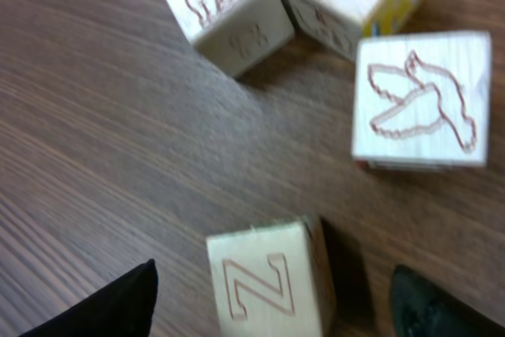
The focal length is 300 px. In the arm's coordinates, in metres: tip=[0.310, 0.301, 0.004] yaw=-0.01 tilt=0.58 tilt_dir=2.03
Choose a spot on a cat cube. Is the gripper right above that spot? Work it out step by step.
Cat cube: at (236, 29)
Where the gripper would land: (273, 279)
Error right in the picture ~ -0.010 m
Error up in the picture ~ 0.078 m
Picture right, in the arm's axes = (cos(yaw), sin(yaw)) = (cos(-0.01), sin(-0.01)) = (1.000, -0.010)
Picture up, in the arm's axes = (-sin(yaw), cos(yaw)) = (0.010, 1.000)
Move = error right * picture right + error up * picture up = -0.010 * (1.000, -0.010) + 0.078 * (0.010, 1.000) = (-0.009, 0.078) m
Goal = tip + move = (0.310, 0.301) + (-0.009, 0.078) = (0.301, 0.379) m
Length of the move = sqrt((-0.009)**2 + 0.078**2) = 0.079 m
Lined up (within 0.02 m)? 0.079 >= 0.02, so no
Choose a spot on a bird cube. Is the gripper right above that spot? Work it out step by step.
Bird cube: at (423, 71)
Where the gripper would land: (273, 279)
Error right in the picture ~ 0.041 m
Error up in the picture ~ 0.055 m
Picture right, in the arm's axes = (cos(yaw), sin(yaw)) = (cos(-0.01), sin(-0.01)) = (1.000, -0.010)
Picture up, in the arm's axes = (-sin(yaw), cos(yaw)) = (0.010, 1.000)
Move = error right * picture right + error up * picture up = 0.041 * (1.000, -0.010) + 0.055 * (0.010, 1.000) = (0.042, 0.055) m
Goal = tip + move = (0.310, 0.301) + (0.042, 0.055) = (0.352, 0.356) m
Length of the move = sqrt(0.042**2 + 0.055**2) = 0.069 m
Lined up (within 0.02 m)? 0.069 >= 0.02, so no
